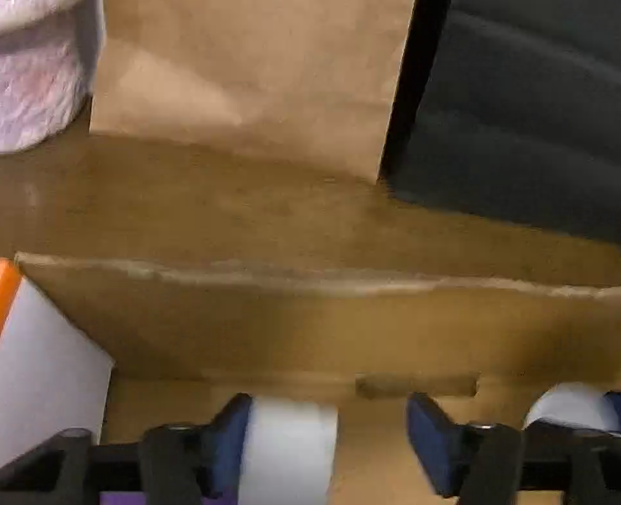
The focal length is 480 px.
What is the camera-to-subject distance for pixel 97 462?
83 millimetres

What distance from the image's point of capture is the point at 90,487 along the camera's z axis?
0.076 metres

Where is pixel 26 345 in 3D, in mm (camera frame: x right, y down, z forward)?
(-87, 27, 127)

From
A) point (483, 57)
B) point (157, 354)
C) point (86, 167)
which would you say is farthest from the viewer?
point (86, 167)

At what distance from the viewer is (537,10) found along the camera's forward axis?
0.215 metres

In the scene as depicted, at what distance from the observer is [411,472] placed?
0.173 metres

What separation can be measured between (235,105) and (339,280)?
7.05 inches

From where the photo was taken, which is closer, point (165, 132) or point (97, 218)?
point (97, 218)

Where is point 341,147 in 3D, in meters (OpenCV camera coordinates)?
(0.019, -0.066, 0.300)

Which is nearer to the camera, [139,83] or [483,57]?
[483,57]

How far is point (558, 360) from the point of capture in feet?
0.661

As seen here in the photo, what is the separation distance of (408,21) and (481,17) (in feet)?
0.148

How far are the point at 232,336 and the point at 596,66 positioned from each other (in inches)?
9.65

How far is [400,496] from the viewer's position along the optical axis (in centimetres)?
16.5

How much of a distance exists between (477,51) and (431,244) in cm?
11.6

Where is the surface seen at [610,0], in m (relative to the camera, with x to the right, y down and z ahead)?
(0.162, -0.143, 0.202)

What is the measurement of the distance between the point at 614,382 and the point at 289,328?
0.607ft

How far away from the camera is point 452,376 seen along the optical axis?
0.664 feet

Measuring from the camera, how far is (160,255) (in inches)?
9.53

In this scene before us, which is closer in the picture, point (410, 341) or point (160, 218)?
point (410, 341)

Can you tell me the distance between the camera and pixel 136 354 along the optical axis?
0.569 feet

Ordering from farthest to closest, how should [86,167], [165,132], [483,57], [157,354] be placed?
[165,132], [86,167], [483,57], [157,354]

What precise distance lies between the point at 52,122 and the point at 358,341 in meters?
0.258
